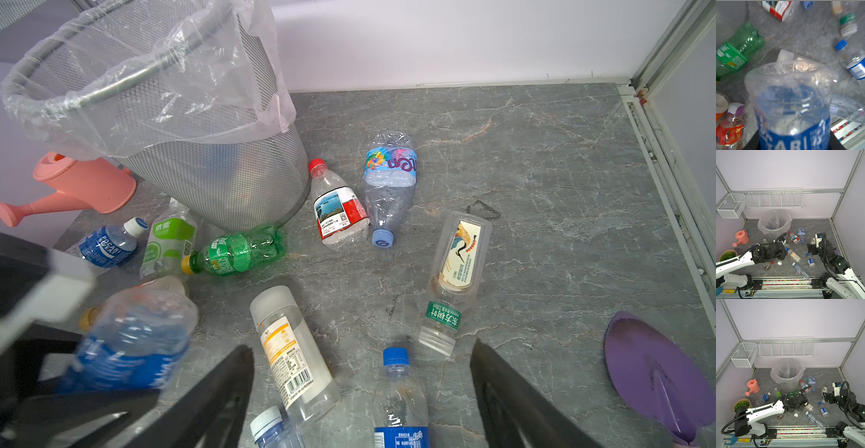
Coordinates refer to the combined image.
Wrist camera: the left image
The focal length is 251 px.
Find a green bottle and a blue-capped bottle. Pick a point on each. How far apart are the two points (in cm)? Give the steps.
Green bottle: at (235, 252), depth ≈ 37.9 cm
Blue-capped bottle: at (399, 392), depth ≈ 27.1 cm
Difference across the image ≈ 26.2 cm
Depth difference = 37.9 − 27.1 = 10.8 cm
Straight-line distance = √(difference across the image² + depth difference²) = √(26.2² + 10.8²) = 28.3 cm
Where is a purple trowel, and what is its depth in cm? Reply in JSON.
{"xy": [655, 376], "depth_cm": 25.8}
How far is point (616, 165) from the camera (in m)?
0.392
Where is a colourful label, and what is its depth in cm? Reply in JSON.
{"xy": [389, 182], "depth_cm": 40.2}
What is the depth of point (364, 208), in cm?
44.0
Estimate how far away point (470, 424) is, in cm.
27.7
